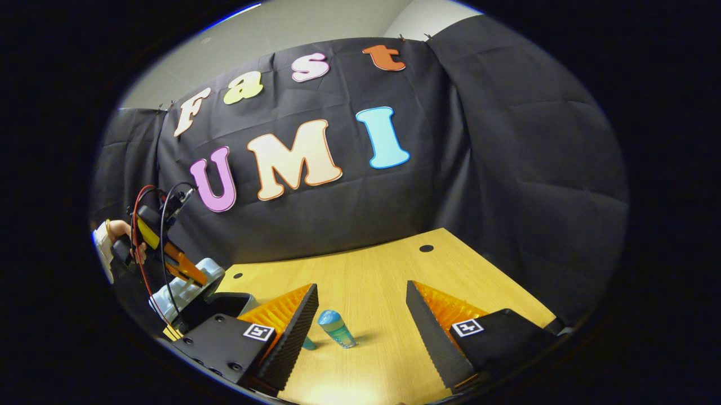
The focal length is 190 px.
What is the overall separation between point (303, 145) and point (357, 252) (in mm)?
552

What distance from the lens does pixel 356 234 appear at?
0.75m

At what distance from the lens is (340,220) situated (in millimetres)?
724

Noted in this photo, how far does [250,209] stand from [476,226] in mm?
1094

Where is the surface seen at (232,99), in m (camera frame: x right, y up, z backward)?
(-0.670, 0.650, -0.594)

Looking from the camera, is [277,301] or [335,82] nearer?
[277,301]

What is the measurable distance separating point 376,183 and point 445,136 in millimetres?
432

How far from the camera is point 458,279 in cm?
42.2

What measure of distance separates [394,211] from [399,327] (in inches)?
20.50

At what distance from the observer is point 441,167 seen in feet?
2.47

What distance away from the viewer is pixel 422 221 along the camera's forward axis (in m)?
0.79

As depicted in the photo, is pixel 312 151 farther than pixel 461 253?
Yes

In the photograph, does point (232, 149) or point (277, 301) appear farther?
point (232, 149)

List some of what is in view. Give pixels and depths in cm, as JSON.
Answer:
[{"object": "black cloth wall", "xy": [507, 169], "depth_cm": 54.9}]

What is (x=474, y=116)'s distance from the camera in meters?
0.62

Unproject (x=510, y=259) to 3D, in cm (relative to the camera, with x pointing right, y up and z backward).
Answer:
(69.9, -26.6, -59.9)

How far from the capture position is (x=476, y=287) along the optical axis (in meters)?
0.36

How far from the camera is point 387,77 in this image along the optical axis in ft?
2.22
